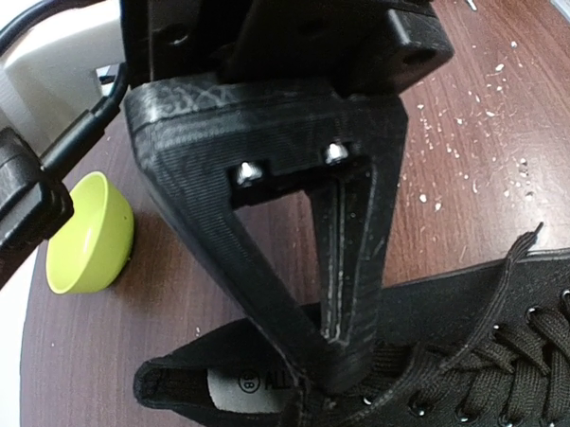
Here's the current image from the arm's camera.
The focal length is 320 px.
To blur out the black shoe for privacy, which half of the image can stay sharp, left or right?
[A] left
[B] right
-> [A] left
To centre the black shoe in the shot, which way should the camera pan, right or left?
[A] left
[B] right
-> [B] right
